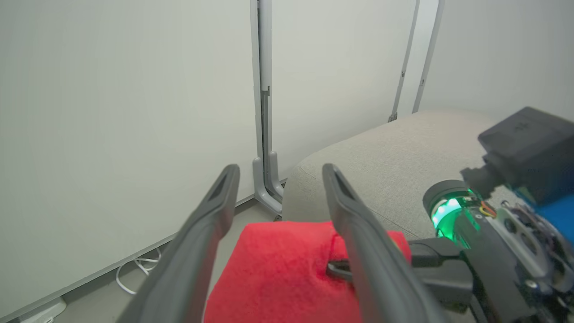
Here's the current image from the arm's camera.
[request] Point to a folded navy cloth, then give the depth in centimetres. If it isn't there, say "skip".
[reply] skip
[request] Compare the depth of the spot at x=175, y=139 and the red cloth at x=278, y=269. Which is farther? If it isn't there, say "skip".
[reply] spot at x=175, y=139
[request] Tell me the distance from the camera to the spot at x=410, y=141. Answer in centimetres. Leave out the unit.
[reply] 67.1
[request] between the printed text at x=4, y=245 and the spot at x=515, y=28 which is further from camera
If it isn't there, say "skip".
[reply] skip
